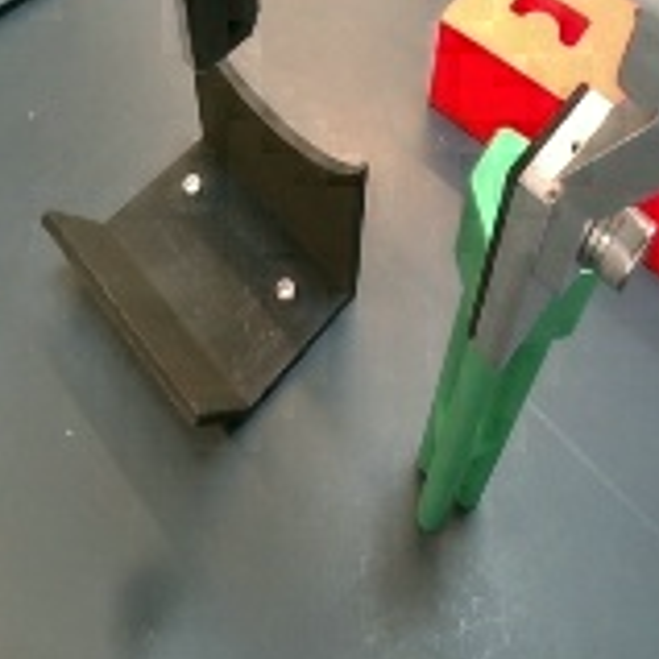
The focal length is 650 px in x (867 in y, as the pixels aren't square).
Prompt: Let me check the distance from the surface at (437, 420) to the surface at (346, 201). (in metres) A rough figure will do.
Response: Somewhere around 0.09 metres.

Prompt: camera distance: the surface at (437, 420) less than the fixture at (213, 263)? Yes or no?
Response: Yes.

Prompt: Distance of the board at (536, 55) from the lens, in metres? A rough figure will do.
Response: Close to 0.35 metres.

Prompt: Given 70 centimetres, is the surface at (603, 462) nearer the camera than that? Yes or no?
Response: Yes.

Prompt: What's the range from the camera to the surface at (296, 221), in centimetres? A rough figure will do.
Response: Approximately 34 centimetres.

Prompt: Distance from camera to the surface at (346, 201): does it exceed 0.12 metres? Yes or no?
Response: Yes.

